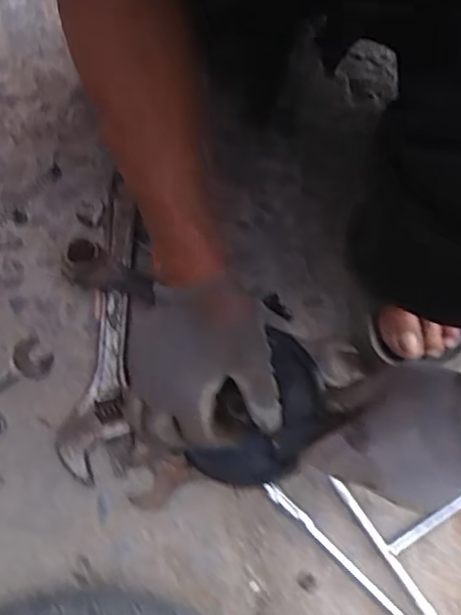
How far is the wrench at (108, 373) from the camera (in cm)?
55.2
